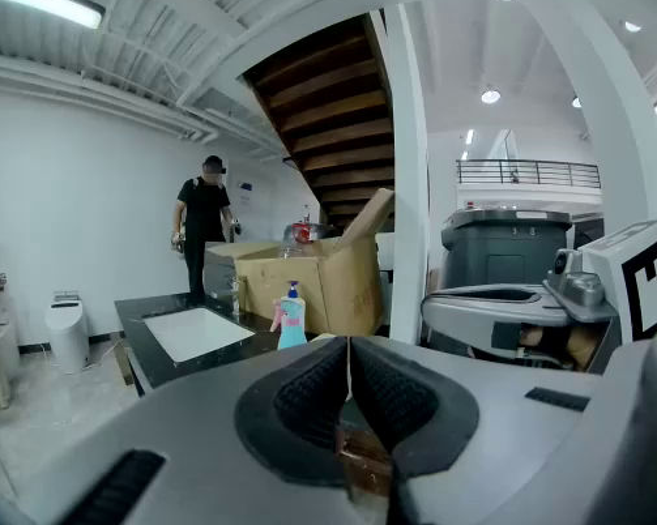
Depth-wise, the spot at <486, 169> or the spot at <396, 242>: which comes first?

The spot at <396, 242>.

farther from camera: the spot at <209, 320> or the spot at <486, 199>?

The spot at <486, 199>.

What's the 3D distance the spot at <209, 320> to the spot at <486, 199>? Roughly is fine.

534 centimeters.

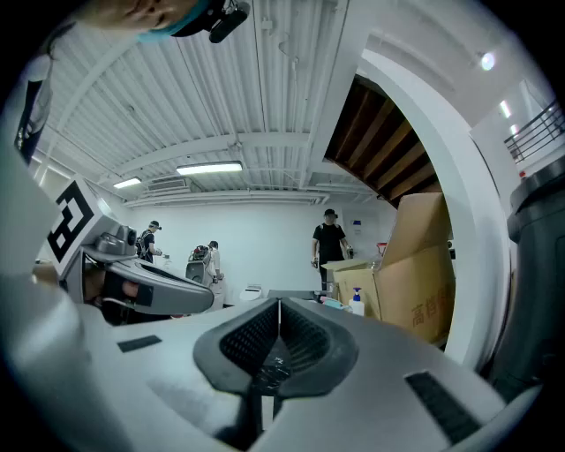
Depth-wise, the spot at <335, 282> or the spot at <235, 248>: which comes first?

The spot at <335, 282>.

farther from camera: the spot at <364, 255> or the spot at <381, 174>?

The spot at <364, 255>.

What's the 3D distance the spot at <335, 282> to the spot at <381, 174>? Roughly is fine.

189 centimeters.

